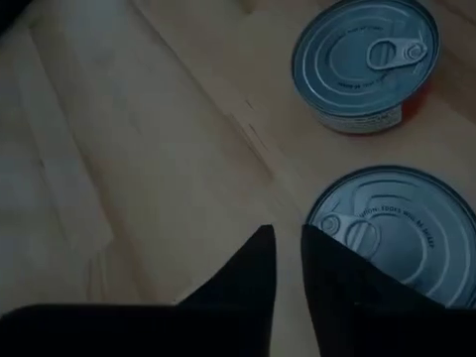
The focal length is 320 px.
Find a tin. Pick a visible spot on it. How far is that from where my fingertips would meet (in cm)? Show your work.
Where the fingertips would meet: pixel (289, 236), depth: about 10.9 cm
Tin: pixel (366, 54), depth: about 19.5 cm
Ahead = object depth - fingertip depth = 19.5 - 10.9 = 8.6 cm
Right of the fingertips: about 5.5 cm
Down from the fingertips: about -9.6 cm
Straight-line distance = sqrt(ahead^2 + right^2 + down^2) = sqrt(8.6^2 + 5.5^2 + (-9.6)^2) = 14.0 cm
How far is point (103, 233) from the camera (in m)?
0.278
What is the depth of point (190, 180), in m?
0.256
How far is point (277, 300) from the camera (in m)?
0.203
